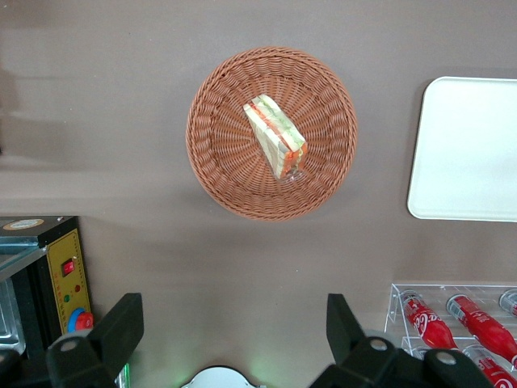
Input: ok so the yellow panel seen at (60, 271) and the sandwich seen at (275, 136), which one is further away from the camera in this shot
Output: yellow panel
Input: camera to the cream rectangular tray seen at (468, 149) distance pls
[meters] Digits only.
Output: 0.591
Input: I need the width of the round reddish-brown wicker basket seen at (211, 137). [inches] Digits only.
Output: 11.4
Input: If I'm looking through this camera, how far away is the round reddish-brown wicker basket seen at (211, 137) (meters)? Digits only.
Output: 0.576
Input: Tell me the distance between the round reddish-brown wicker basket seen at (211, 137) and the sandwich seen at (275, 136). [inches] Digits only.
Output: 5.7
